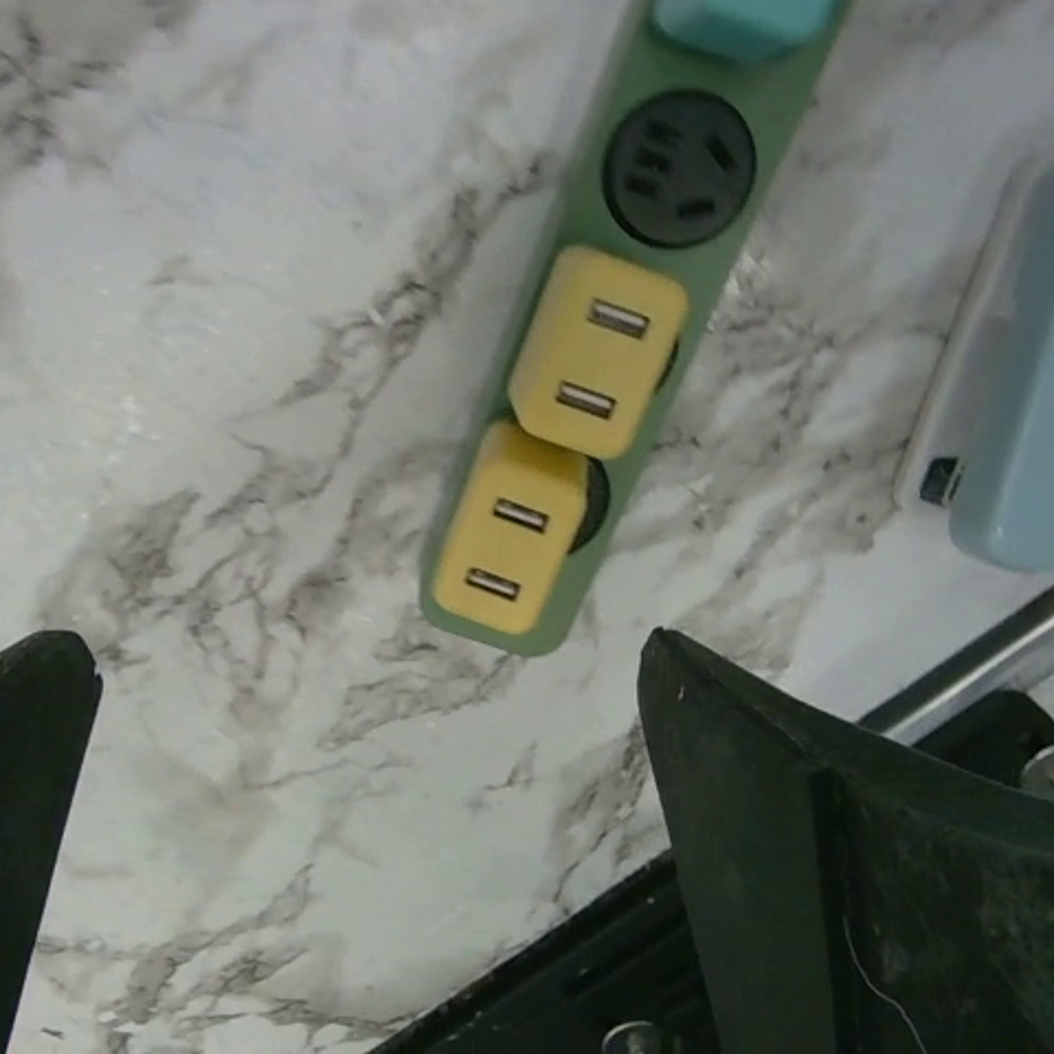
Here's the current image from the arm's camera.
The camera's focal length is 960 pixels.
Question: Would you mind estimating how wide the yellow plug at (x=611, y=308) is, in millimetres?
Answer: 29 mm

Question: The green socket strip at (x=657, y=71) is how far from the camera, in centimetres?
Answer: 22.4 cm

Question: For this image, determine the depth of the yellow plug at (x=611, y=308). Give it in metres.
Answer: 0.197 m

